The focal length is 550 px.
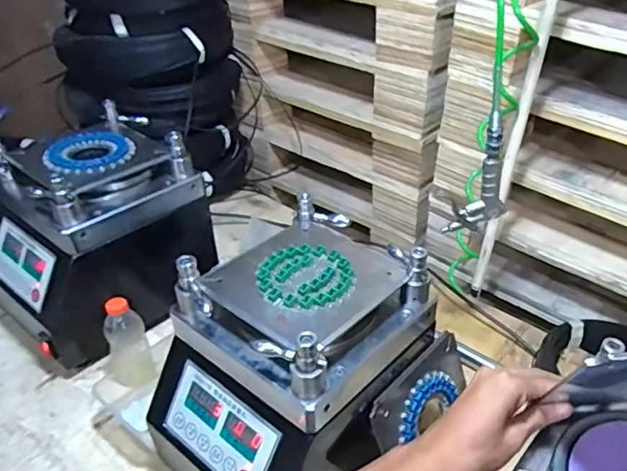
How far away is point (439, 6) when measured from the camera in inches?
36.36

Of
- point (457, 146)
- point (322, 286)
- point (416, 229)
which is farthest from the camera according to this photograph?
point (416, 229)

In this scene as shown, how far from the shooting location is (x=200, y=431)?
0.611m

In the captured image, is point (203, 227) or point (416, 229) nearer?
point (203, 227)

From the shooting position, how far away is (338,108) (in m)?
1.190

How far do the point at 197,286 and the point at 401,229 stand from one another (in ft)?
2.302

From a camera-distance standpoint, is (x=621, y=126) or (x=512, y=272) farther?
(x=512, y=272)

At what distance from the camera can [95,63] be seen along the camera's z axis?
3.629ft

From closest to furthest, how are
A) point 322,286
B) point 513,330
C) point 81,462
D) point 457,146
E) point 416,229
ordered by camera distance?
point 322,286, point 81,462, point 513,330, point 457,146, point 416,229

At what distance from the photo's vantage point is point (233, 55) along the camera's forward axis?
1252mm

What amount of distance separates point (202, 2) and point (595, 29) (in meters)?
0.704

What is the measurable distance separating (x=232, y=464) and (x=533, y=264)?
0.779m

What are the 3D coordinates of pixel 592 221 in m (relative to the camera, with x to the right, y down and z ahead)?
(0.547, -0.029, 1.007)

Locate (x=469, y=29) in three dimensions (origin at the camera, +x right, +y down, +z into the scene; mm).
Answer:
(262, -341, 901)

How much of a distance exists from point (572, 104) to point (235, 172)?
739 mm

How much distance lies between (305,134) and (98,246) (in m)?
0.629

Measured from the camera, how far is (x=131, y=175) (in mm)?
850

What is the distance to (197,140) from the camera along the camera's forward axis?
1.233 meters

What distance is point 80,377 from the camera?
2.814 ft

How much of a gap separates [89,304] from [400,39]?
2.307ft

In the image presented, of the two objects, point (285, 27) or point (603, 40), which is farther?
point (285, 27)

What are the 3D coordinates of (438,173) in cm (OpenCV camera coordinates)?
(24.6, -11.9, 104.5)

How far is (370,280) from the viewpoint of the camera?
592 millimetres
